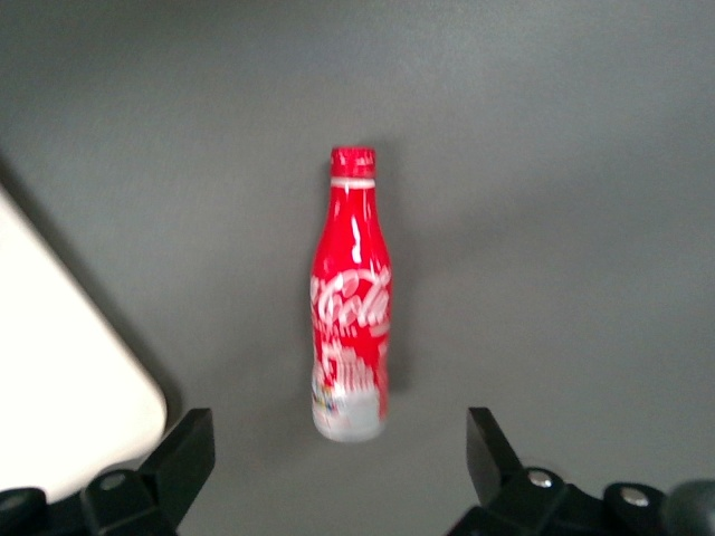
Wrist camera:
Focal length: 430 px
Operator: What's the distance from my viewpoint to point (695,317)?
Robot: About 32.6 cm from the camera.
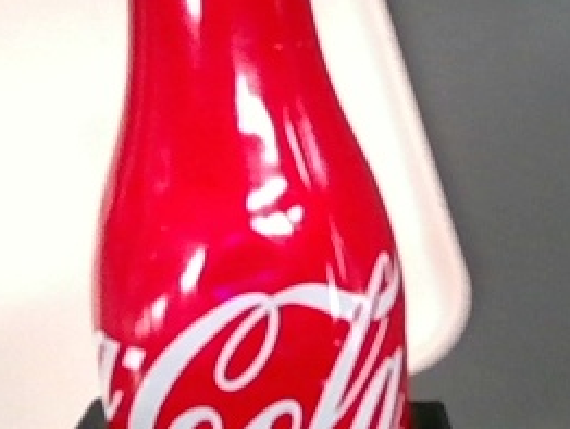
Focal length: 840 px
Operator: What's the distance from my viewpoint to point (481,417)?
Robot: About 37.1 cm from the camera.
